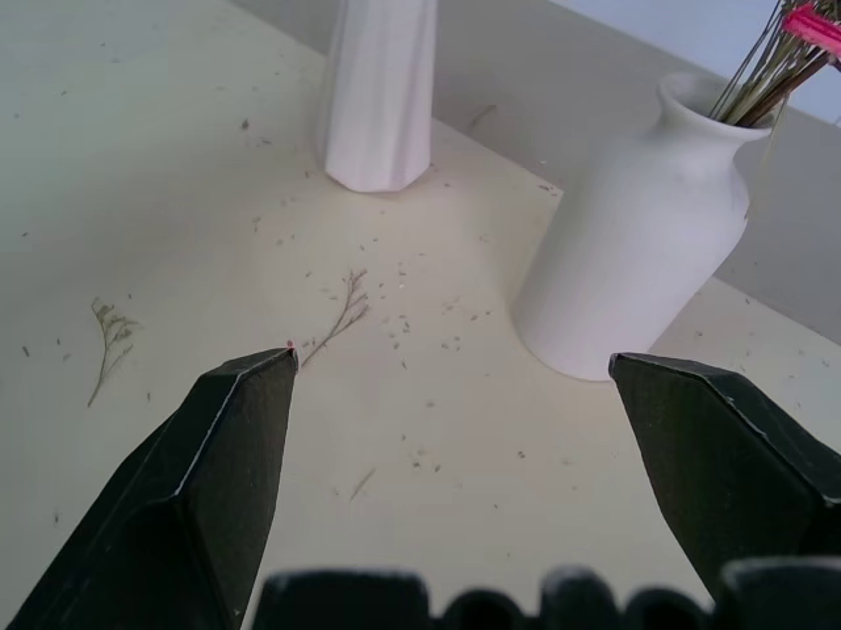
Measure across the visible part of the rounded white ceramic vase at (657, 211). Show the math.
Physical size ≈ 13.5 cm
Opposite edges: (535, 355), (730, 126)
Size in pixels = √((730 - 535)² + (355 - 126)²) = 301 px
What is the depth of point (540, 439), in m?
0.243
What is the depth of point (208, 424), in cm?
6.7
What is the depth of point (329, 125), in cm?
31.7
